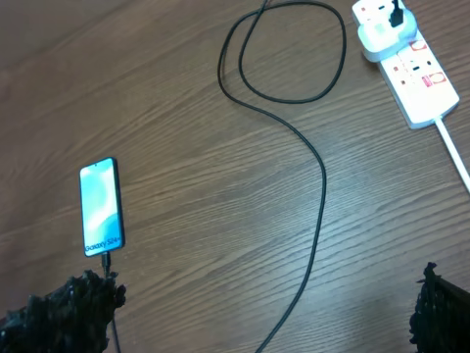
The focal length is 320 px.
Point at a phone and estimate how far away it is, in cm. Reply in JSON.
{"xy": [101, 206], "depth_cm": 52.8}
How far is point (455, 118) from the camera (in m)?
0.405
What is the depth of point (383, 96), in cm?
44.0
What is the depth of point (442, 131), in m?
0.391
